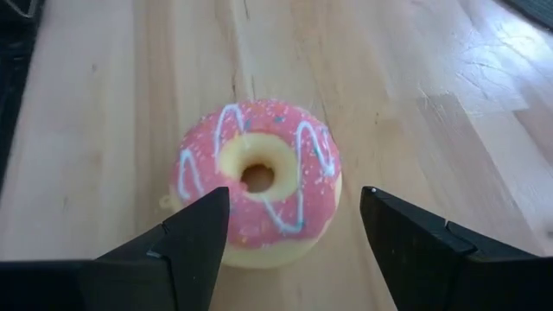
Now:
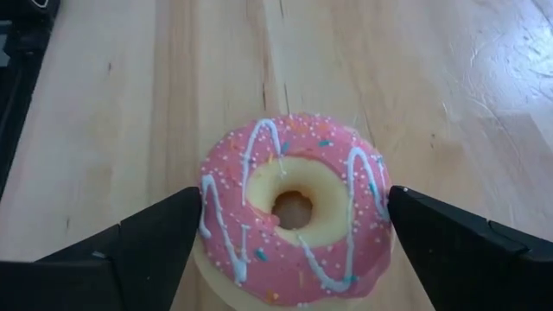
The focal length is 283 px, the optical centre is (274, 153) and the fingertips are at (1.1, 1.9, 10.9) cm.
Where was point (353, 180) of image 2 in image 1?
[300, 146]
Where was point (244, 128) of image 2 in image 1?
[214, 112]
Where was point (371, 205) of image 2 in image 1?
[315, 164]
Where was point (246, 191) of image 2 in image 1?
[218, 161]
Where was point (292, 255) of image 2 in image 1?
[255, 209]
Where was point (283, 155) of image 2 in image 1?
[246, 131]
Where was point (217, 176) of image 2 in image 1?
[193, 151]
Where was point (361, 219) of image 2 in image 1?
[307, 177]
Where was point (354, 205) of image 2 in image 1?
[301, 166]
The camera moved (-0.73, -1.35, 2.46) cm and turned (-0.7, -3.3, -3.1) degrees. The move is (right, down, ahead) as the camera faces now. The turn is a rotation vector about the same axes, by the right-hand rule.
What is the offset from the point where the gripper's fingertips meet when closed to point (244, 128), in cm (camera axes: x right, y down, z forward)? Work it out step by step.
In image 1: (214, 112)
Lens distortion: small
Without the rotation = (214, 112) rotated by (0.7, 3.3, 3.1) degrees = (233, 106)
Shift in y = 106 - 128 = -22 px
Pixels from centre = 106 - 153 = -47 px
Depth = (focal length × move down - pixels from centre × move ahead) / shift = (283 × (-1.35) - (-47) × 2.46) / (-22) = (-382.05 - (-115.62)) / (-22) = -266.43 / (-22) = 12.1 cm
Right of the camera = (x - centre x) × depth / focal length = (244 - 274) × 12.1 / 283 = -1.3 cm
Down from the camera = (y - centre y) × depth / focal length = (128 - 153) × 12.1 / 283 = -1.1 cm
Offset = (right, down, depth) - fingertips = (-1.3, -1.1, 12.1) - (1.1, 1.9, 10.9) = (-2.4, -3.0, 1.2) cm
Would closing now pinch that exact spot? no
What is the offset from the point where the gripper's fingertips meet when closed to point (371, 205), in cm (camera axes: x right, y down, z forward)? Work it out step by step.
In image 1: (315, 164)
Lens distortion: small
Without the rotation = (315, 164) rotated by (0.7, 3.3, 3.1) degrees = (331, 163)
Shift in y = 163 - 205 = -42 px
Pixels from centre = 163 - 153 = 10 px
Depth = (focal length × move down - pixels from centre × move ahead) / shift = (283 × (-1.35) - 10 × 2.46) / (-42) = (-382.05 - 24.6) / (-42) = -406.65 / (-42) = 9.7 cm
Right of the camera = (x - centre x) × depth / focal length = (371 - 274) × 9.7 / 283 = 3.3 cm
Down from the camera = (y - centre y) × depth / focal length = (205 - 153) × 9.7 / 283 = 1.8 cm
Offset = (right, down, depth) - fingertips = (3.3, 1.8, 9.7) - (1.1, 1.9, 10.9) = (2.2, -0.1, -1.2) cm
Would closing now pinch that exact spot? maybe
